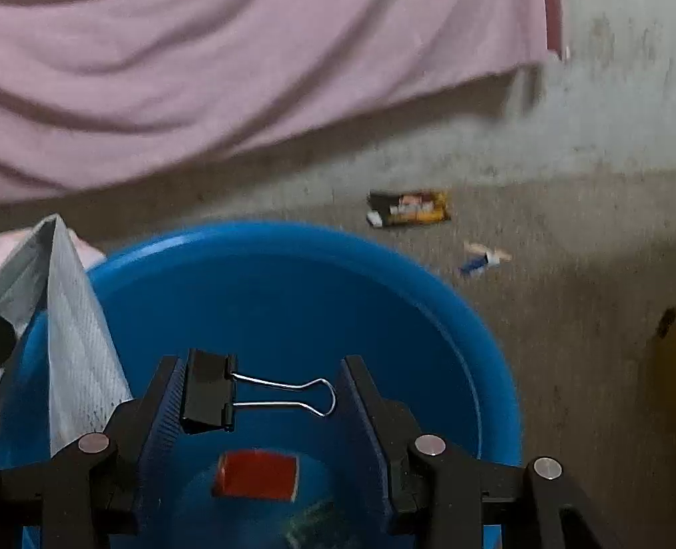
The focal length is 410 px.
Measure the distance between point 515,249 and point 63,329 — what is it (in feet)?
3.313

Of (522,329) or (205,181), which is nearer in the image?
(522,329)

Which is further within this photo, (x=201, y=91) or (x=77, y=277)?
(x=201, y=91)

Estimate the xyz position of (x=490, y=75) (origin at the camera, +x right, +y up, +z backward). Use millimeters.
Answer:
(435, 517, -961)

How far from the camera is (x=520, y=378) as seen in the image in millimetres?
688

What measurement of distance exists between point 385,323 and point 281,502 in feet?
0.786

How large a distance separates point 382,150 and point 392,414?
3.428 ft

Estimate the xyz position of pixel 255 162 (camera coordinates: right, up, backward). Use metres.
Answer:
(-0.208, 0.292, -1.025)

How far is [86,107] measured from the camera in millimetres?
731

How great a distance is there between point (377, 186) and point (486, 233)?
0.331 meters

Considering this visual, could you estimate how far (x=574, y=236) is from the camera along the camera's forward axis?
989mm

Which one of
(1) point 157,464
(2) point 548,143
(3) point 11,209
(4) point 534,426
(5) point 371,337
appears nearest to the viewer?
(1) point 157,464

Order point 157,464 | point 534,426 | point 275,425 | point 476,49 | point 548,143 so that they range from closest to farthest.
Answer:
point 157,464
point 275,425
point 534,426
point 476,49
point 548,143

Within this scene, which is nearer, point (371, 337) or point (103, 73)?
point (371, 337)

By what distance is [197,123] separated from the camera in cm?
82.7

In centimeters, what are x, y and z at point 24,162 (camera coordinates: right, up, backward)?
(-73.7, 27.1, -74.5)

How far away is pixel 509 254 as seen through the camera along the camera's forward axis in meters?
0.947

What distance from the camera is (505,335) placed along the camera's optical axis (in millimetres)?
768

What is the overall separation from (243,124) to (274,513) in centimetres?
76.7

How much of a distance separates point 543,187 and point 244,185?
36.08 inches

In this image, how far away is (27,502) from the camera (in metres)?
0.052

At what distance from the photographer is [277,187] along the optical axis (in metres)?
1.085

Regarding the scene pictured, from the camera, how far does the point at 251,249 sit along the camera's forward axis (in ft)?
0.902
